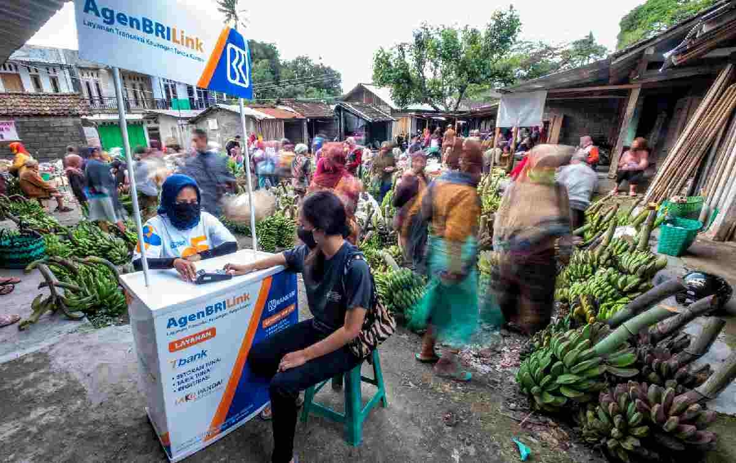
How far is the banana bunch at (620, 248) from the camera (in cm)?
490.6
